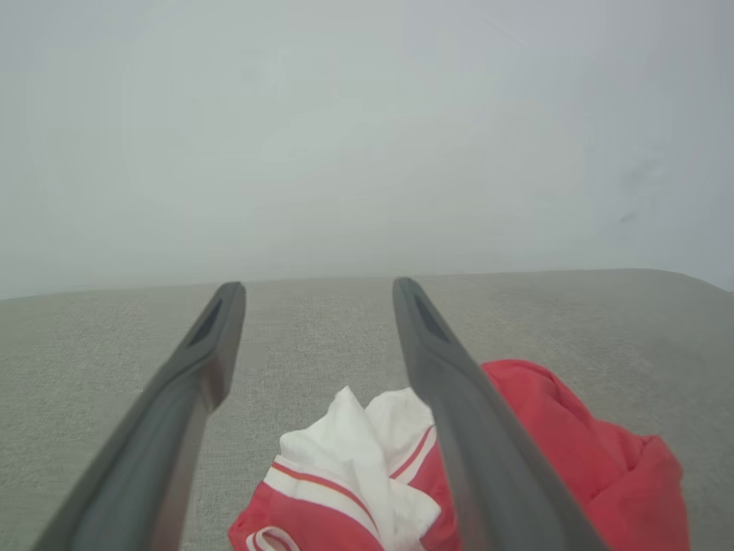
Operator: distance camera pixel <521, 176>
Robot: Approximately 27.4 inches.
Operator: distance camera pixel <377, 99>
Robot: Approximately 22.7 inches.
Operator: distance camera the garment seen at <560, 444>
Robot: Approximately 8.6 inches.
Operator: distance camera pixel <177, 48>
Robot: Approximately 18.9 inches.
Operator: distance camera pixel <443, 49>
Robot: Approximately 22.3 inches.
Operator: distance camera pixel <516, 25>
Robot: Approximately 22.6 inches.
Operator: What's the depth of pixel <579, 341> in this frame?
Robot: Somewhere near 16.0 inches.
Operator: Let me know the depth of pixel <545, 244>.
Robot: It's roughly 30.7 inches from the lens.
